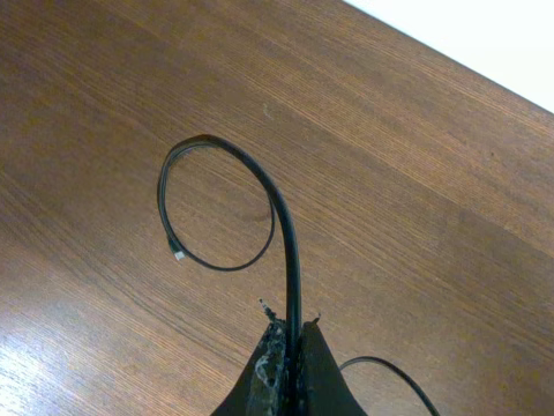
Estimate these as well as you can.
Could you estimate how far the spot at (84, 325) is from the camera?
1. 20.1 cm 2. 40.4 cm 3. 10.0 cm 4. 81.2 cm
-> 2. 40.4 cm
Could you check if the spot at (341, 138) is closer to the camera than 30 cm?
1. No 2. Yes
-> 1. No
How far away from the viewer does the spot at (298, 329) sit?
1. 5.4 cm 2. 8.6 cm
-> 2. 8.6 cm
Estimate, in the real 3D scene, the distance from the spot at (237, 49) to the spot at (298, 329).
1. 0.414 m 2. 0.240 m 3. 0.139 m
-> 1. 0.414 m
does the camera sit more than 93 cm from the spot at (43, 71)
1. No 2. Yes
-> 1. No
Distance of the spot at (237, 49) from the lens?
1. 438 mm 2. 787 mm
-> 1. 438 mm
